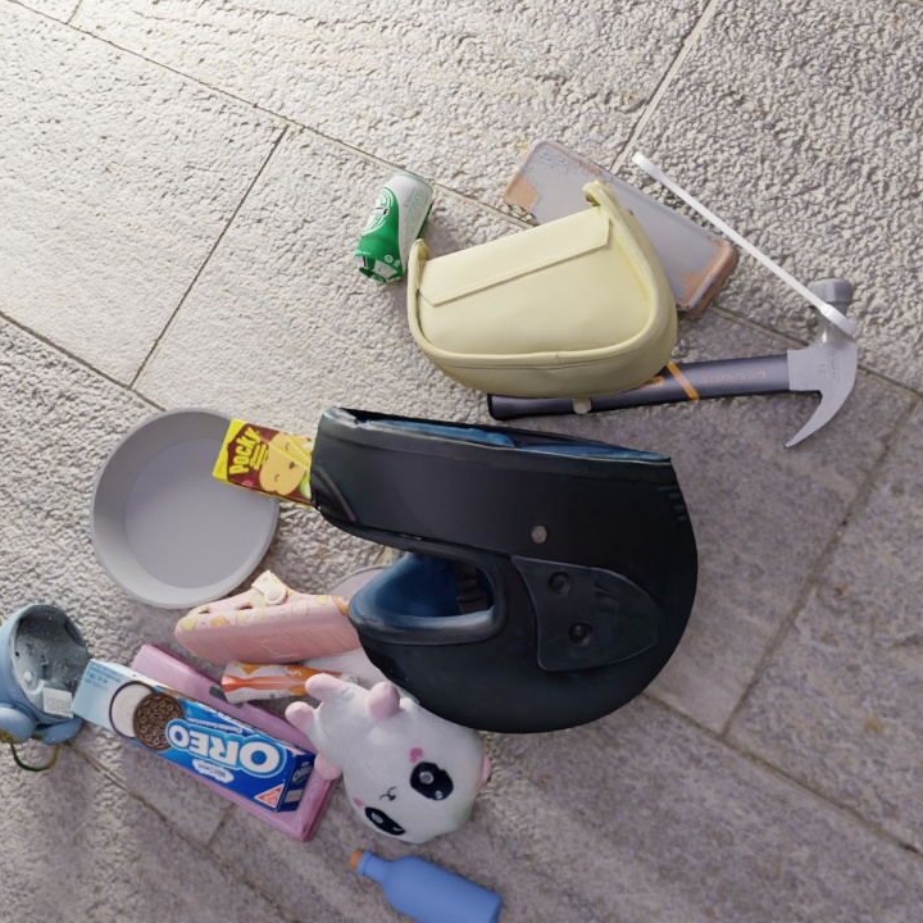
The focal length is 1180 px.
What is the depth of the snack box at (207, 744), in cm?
106.5
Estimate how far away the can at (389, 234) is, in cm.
115.5
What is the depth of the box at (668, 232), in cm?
106.9
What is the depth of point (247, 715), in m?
1.085
